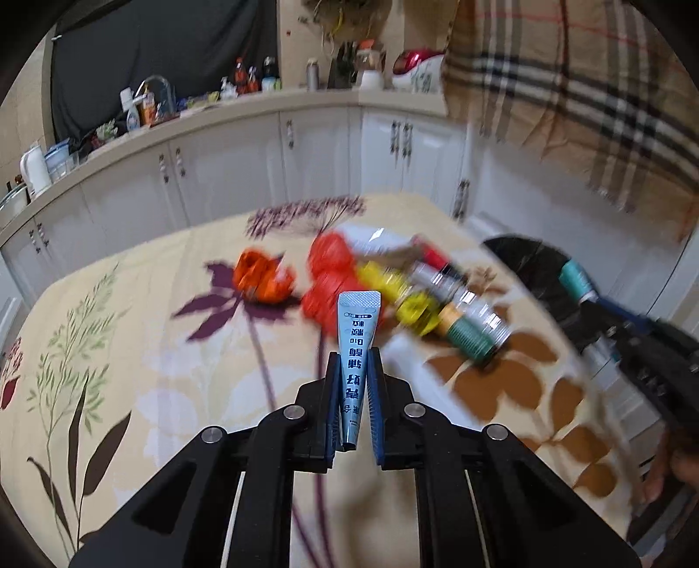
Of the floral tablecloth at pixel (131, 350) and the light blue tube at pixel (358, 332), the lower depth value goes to the light blue tube.
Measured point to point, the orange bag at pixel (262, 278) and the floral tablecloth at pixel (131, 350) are 6 inches apart.
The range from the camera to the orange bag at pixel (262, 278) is 8 inches.
